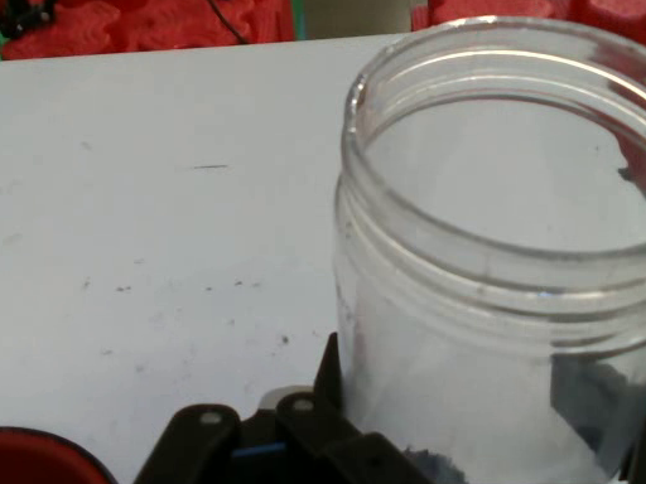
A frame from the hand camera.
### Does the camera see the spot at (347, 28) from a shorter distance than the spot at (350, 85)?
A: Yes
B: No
B

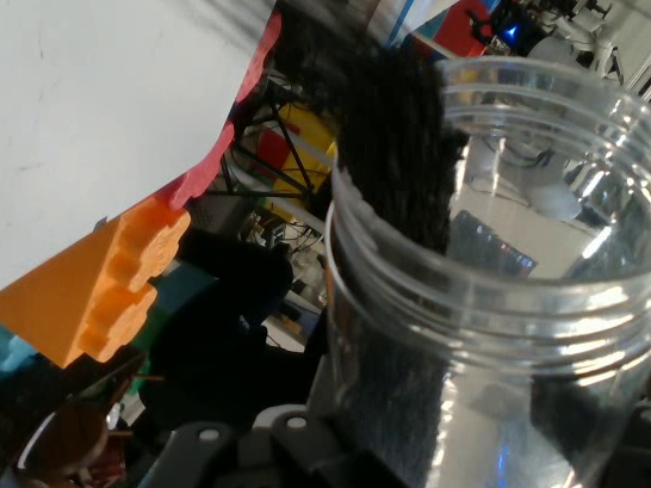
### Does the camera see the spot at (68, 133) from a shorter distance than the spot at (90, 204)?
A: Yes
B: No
A

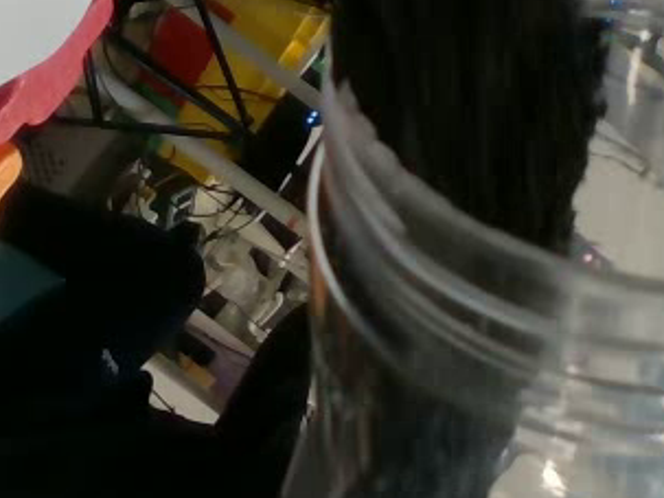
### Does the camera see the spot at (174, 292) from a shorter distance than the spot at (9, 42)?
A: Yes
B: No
B

